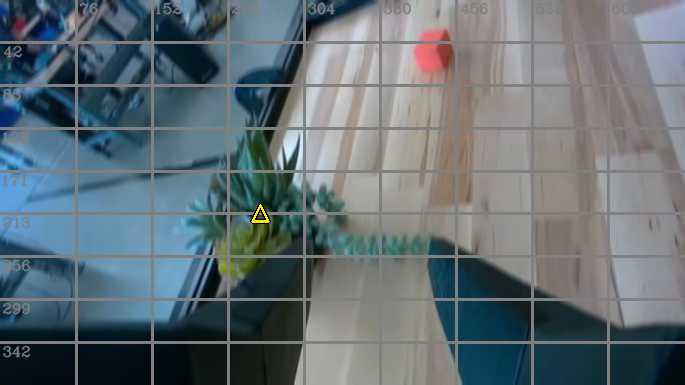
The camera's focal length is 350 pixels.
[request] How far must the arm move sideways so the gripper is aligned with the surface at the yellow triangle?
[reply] Left: 8.3 centimetres.
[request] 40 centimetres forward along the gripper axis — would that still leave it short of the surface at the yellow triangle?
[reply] No.
